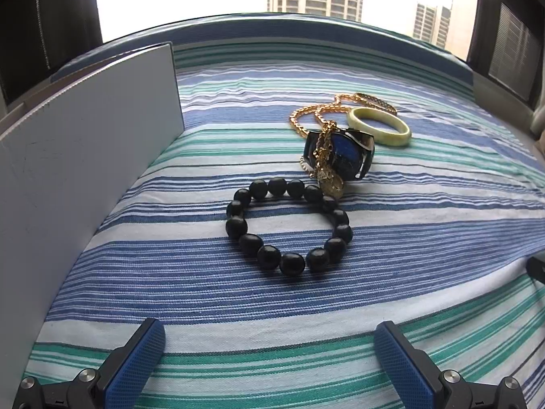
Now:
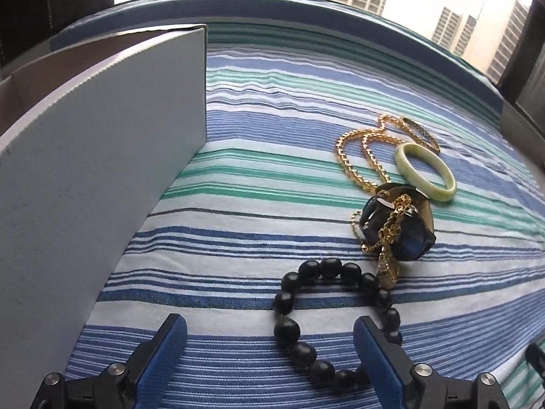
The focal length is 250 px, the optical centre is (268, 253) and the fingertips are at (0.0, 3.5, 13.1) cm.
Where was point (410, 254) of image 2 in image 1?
[353, 170]
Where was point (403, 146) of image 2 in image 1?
[354, 110]
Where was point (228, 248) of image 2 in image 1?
[195, 186]
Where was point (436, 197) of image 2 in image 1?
[389, 142]
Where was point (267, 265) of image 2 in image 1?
[225, 193]
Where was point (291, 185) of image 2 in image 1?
[250, 145]
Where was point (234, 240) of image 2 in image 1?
[201, 181]
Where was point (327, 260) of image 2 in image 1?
[272, 180]
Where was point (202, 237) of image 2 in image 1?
[176, 181]
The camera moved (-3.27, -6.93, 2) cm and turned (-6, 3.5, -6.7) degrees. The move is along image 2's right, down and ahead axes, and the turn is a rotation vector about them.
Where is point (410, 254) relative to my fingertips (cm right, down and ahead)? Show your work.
Same point in image 1: (353, 170)
Lens distortion: too large to triangulate
Estimated depth ≈ 13.7 cm
Right of the camera ≈ 8.9 cm
Down from the camera ≈ 0.1 cm
Offset = (right, down, depth) − fingertips = (8.9, 0.1, 13.7) − (0.0, 3.5, 13.1) = (8.9, -3.4, 0.6) cm
Between the fingers? no
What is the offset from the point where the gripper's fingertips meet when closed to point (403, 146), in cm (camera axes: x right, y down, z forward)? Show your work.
Same point in image 1: (354, 110)
Lens distortion: too large to triangulate
Estimated depth ≈ 21.0 cm
Right of the camera ≈ 13.8 cm
Down from the camera ≈ -10.9 cm
Offset = (right, down, depth) − fingertips = (13.8, -10.9, 21.0) − (0.0, 3.5, 13.1) = (13.8, -14.4, 7.9) cm
Between the fingers? no
